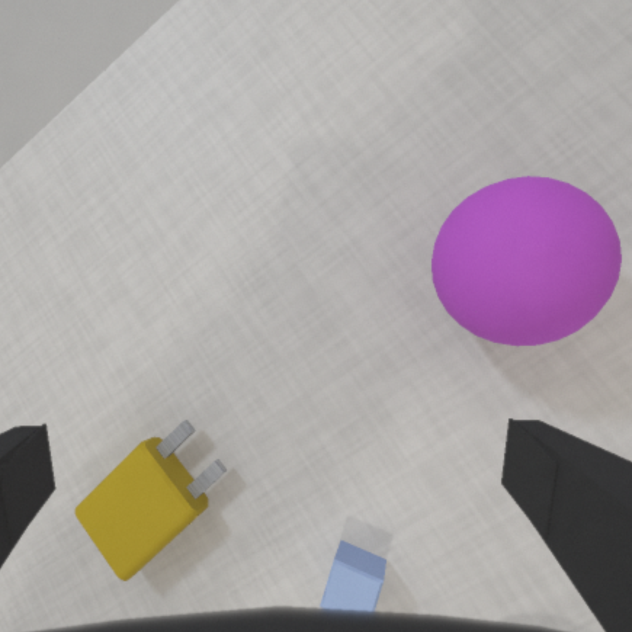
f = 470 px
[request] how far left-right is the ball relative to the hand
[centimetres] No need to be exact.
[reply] right 7 cm
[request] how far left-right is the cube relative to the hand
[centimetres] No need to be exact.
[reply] right 3 cm
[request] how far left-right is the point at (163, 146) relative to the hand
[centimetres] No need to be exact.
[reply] left 5 cm
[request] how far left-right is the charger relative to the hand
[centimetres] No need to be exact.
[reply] left 6 cm
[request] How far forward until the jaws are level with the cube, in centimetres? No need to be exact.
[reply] about 6 cm
